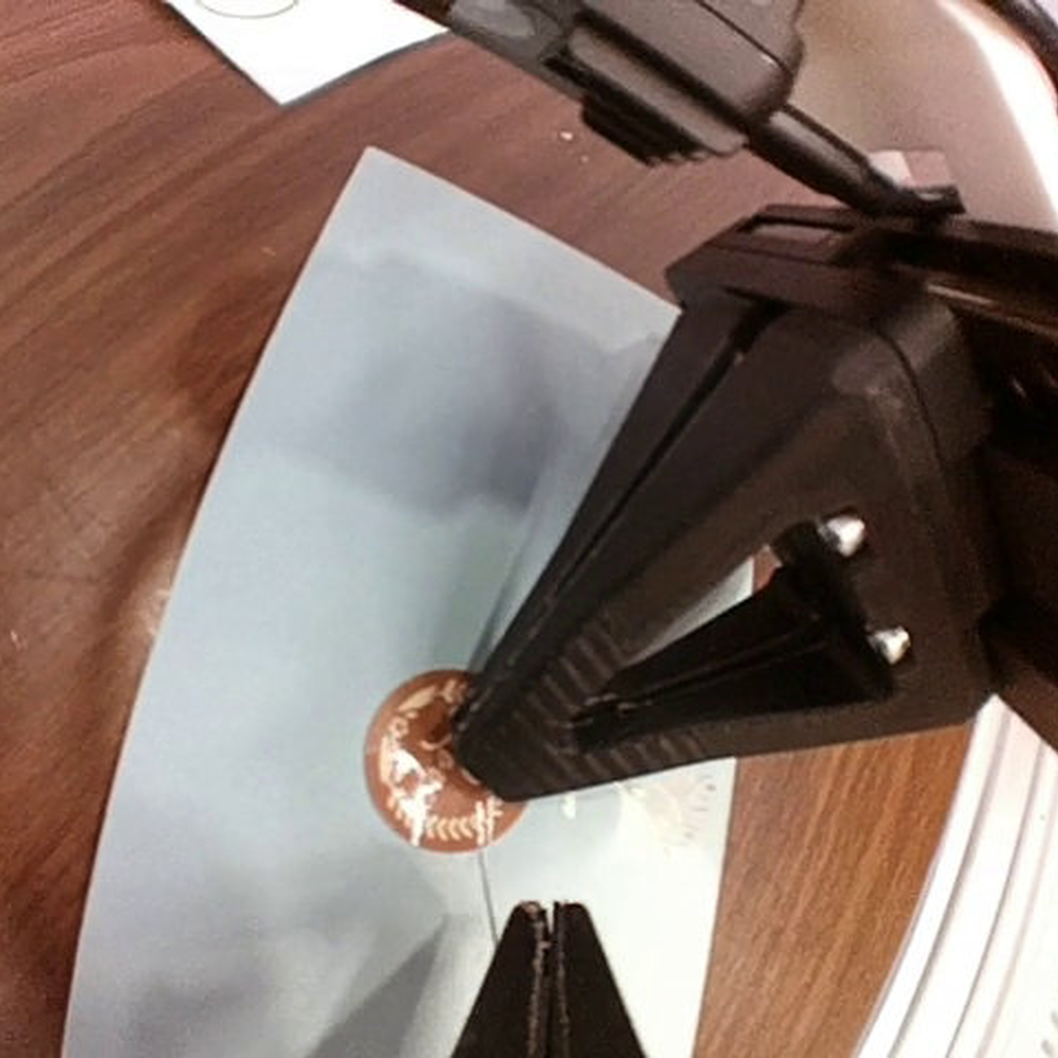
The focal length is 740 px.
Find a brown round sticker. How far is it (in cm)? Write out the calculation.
Location: (430, 803)
Edges: (399, 689), (466, 850)
Span in the image = √((466 - 399)² + (850 - 689)²) = 174 px
Actual span ≈ 2.8 cm
Depth = focal length · actual span / span in the image = 740 · 2.8 / 174 = 11.9 cm
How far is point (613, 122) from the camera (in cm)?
7.3
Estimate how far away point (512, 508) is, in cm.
13.4
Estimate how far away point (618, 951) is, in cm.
11.9
